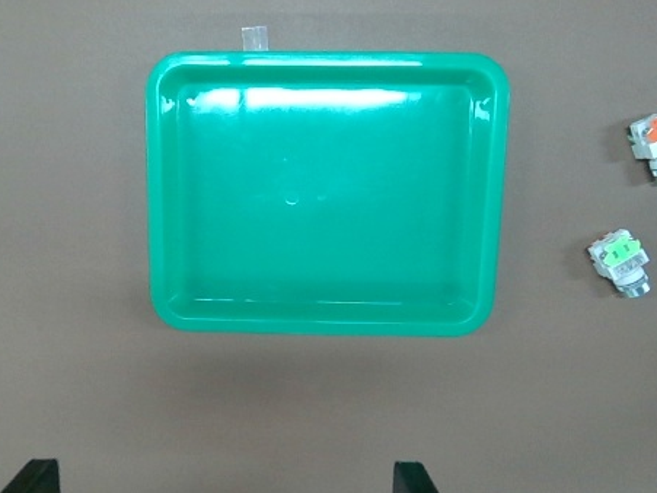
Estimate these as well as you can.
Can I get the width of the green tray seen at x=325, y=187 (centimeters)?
about 33.3 centimeters
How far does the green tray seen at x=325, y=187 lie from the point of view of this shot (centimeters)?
about 56.0 centimeters
